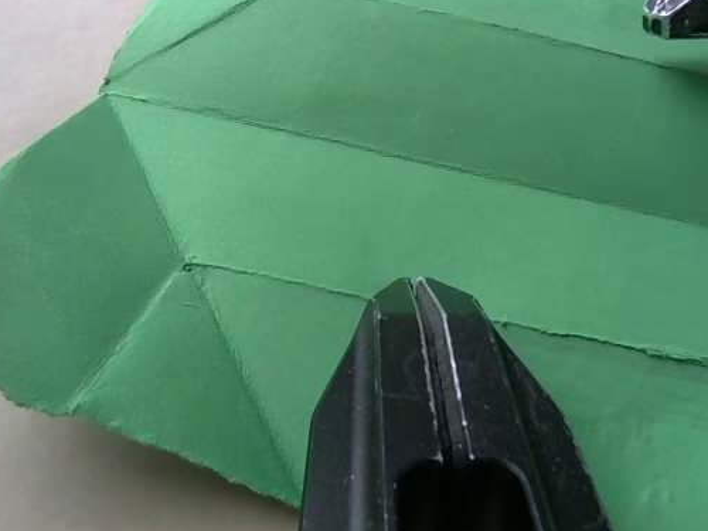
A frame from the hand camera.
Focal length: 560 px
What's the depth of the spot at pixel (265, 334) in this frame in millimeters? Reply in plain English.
Somewhere near 98 millimetres.
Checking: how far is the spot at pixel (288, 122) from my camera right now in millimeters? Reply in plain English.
123 millimetres or so.
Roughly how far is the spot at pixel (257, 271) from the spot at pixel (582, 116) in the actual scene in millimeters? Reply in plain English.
My estimate is 80 millimetres.
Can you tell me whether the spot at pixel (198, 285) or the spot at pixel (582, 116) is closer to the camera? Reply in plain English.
It's the spot at pixel (198, 285).
